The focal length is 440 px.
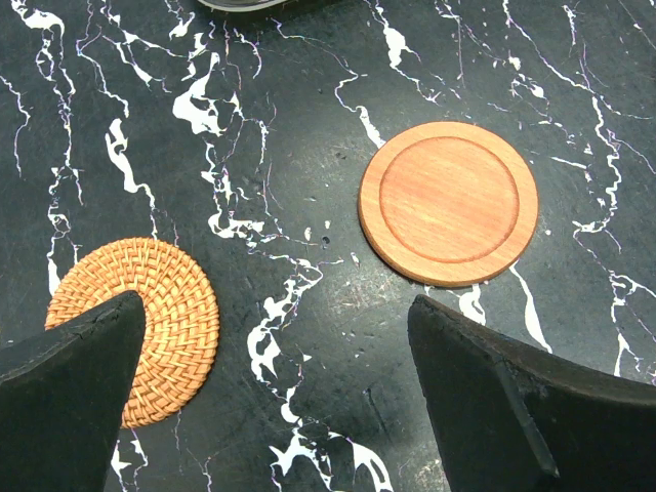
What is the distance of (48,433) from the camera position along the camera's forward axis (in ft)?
0.27

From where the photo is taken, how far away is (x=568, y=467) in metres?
0.07

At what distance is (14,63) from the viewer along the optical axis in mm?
276

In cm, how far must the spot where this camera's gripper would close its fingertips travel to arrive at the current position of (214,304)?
8.8

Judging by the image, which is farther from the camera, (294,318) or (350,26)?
(350,26)

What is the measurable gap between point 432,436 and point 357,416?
0.04 meters

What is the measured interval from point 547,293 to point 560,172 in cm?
6.6

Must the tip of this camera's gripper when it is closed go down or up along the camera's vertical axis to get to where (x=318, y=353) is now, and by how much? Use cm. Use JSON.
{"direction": "down", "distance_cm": 3.5}

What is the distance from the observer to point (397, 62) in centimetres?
26.7

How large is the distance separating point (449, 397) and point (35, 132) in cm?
28.3

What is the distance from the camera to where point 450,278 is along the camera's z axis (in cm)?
22.5

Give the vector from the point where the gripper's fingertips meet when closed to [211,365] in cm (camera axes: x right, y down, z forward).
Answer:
(-4.2, 4.2, 7.4)

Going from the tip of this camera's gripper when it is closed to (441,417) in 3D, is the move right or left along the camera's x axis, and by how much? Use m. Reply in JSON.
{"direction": "right", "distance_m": 0.048}

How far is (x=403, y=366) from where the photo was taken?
22.0 centimetres

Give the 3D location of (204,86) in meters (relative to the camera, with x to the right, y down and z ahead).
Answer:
(-0.076, -0.098, 0.266)

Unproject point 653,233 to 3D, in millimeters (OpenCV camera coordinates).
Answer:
(160, -6, 235)

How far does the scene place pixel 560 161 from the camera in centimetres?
24.7

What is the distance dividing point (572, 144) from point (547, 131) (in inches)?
0.55

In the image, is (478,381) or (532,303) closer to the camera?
(478,381)

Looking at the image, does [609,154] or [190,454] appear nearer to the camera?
[190,454]

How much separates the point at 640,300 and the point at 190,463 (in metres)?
0.23

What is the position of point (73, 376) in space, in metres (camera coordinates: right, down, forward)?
(-0.057, 0.029, 0.093)

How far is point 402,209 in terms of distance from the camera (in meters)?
0.23

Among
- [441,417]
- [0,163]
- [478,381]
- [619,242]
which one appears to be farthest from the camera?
[0,163]

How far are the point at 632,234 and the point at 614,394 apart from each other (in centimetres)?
20.0

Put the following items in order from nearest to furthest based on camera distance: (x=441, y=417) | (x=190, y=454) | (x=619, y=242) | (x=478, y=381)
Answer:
(x=478, y=381) < (x=441, y=417) < (x=190, y=454) < (x=619, y=242)

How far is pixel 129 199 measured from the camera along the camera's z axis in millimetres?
248
